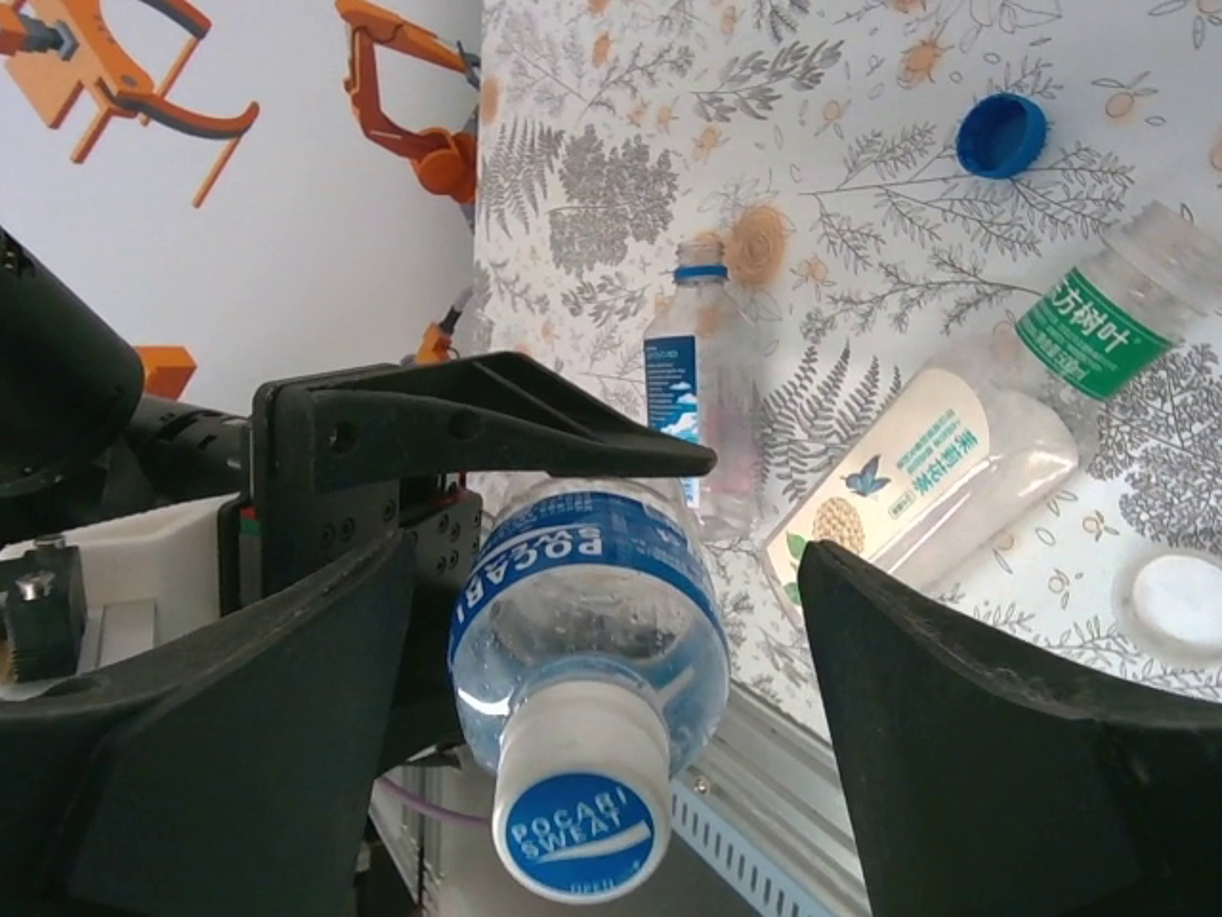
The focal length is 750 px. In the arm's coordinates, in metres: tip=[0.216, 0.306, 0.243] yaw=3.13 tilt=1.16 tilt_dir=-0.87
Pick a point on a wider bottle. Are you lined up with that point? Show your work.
Wider bottle: at (587, 639)
Spot straight below the gripper: (1124, 474)
Error right in the picture: about 0.000 m
Error up in the picture: about -0.017 m
Picture right, in the arm's axes = (cos(yaw), sin(yaw)) = (cos(3.13), sin(3.13)) = (-1.000, 0.012)
Picture up, in the arm's axes = (-sin(yaw), cos(yaw)) = (-0.012, -1.000)
Move = error right * picture right + error up * picture up = 0.000 * (-1.000, 0.012) + (-0.017) * (-0.012, -1.000) = (0.000, 0.017) m
Target = tip + move = (0.216, 0.306) + (0.000, 0.017) = (0.216, 0.323) m
Distance to move = sqrt(0.000^2 + 0.017^2) = 0.017 m
Lined up (within 0.02 m)? 0.017 < 0.02, so yes
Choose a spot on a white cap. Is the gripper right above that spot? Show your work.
White cap: at (583, 774)
Spot straight below the gripper: (1124, 474)
Error right in the picture: about 0.025 m, after correcting for the viewing angle (in raw pixels, the point is left of the landing spot)
Error up in the picture: about -0.029 m
Picture right, in the arm's axes = (cos(yaw), sin(yaw)) = (cos(3.13), sin(3.13)) = (-1.000, 0.012)
Picture up, in the arm's axes = (-sin(yaw), cos(yaw)) = (-0.012, -1.000)
Move = error right * picture right + error up * picture up = 0.025 * (-1.000, 0.012) + (-0.029) * (-0.012, -1.000) = (-0.025, 0.029) m
Target = tip + move = (0.216, 0.306) + (-0.025, 0.029) = (0.191, 0.335) m
Distance to move = sqrt((-0.025)^2 + 0.029^2) = 0.038 m
Lined up (within 0.02 m)? 0.038 >= 0.02, so no
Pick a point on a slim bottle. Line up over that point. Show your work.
Slim bottle: at (701, 344)
Spot straight below the gripper: (1124, 474)
Error right in the picture: about -0.182 m
Error up in the picture: about 0.052 m
Picture right, in the arm's axes = (cos(yaw), sin(yaw)) = (cos(3.13), sin(3.13)) = (-1.000, 0.012)
Picture up, in the arm's axes = (-sin(yaw), cos(yaw)) = (-0.012, -1.000)
Move = error right * picture right + error up * picture up = -0.182 * (-1.000, 0.012) + 0.052 * (-0.012, -1.000) = (0.181, -0.054) m
Target = tip + move = (0.216, 0.306) + (0.181, -0.054) = (0.397, 0.252) m
Distance to move = sqrt(0.181^2 + (-0.054)^2) = 0.189 m
Lined up to begin with (within 0.02 m)? 0.189 >= 0.02, so no
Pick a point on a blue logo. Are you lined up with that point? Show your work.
Blue logo: at (579, 830)
Spot straight below the gripper: (1124, 474)
Error right in the picture: about 0.024 m, after correcting for the viewing angle (in raw pixels, the point is left of the landing spot)
Error up in the picture: about -0.039 m
Picture right, in the arm's axes = (cos(yaw), sin(yaw)) = (cos(3.13), sin(3.13)) = (-1.000, 0.012)
Picture up, in the arm's axes = (-sin(yaw), cos(yaw)) = (-0.012, -1.000)
Move = error right * picture right + error up * picture up = 0.024 * (-1.000, 0.012) + (-0.039) * (-0.012, -1.000) = (-0.024, 0.039) m
Target = tip + move = (0.216, 0.306) + (-0.024, 0.039) = (0.192, 0.345) m
Distance to move = sqrt((-0.024)^2 + 0.039^2) = 0.046 m
Lined up (within 0.02 m)? 0.046 >= 0.02, so no
